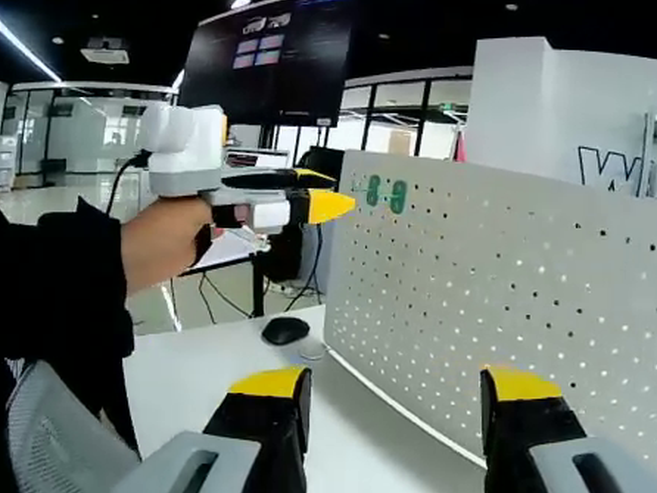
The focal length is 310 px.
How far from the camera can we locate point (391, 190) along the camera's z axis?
411 millimetres

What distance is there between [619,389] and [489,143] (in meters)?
2.823

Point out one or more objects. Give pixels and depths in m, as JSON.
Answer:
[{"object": "white table", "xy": [343, 439], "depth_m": 0.371}, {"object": "white pegboard", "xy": [563, 289], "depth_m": 0.228}]

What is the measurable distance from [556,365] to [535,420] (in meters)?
0.255

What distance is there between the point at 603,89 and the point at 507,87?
3.086 ft

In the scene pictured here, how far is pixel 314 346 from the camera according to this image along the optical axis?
0.587m

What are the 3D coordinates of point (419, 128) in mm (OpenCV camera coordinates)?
(1249, -1677, 4057)

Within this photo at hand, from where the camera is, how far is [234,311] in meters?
2.309

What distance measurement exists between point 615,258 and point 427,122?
4296 mm

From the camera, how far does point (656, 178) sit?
1.059 m

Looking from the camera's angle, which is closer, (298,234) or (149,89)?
(298,234)

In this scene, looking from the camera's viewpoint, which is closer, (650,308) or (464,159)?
(650,308)

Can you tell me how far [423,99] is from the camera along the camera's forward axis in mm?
3838

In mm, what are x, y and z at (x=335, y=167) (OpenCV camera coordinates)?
(52, -753, 2901)

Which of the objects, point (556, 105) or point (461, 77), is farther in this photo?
point (461, 77)

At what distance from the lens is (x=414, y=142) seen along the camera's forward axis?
4.146 metres

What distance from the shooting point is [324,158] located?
2857mm

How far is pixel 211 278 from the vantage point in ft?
8.915
